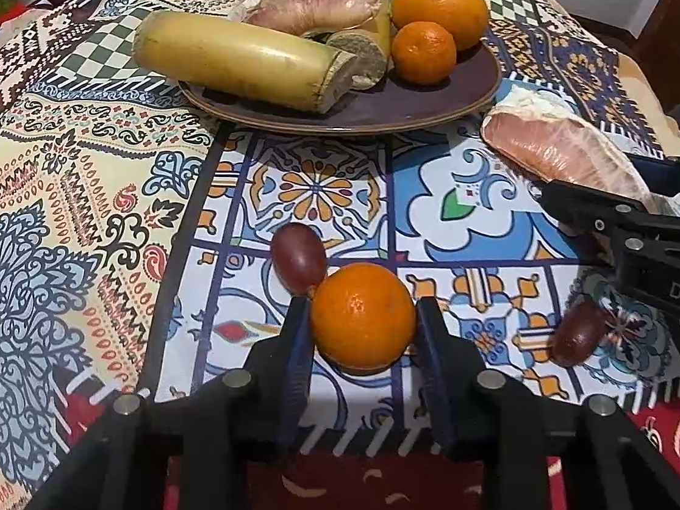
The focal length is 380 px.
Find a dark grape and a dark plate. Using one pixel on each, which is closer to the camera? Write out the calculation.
Dark grape: at (299, 262), depth: about 13.0 cm
Dark plate: at (394, 105), depth: about 19.0 cm
Depths: 13.0 < 19.0
Closer to the camera: dark grape
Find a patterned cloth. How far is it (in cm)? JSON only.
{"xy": [82, 245], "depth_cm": 12.5}
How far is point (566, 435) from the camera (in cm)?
5.9
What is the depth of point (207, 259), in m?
0.136
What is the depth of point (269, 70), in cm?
15.6
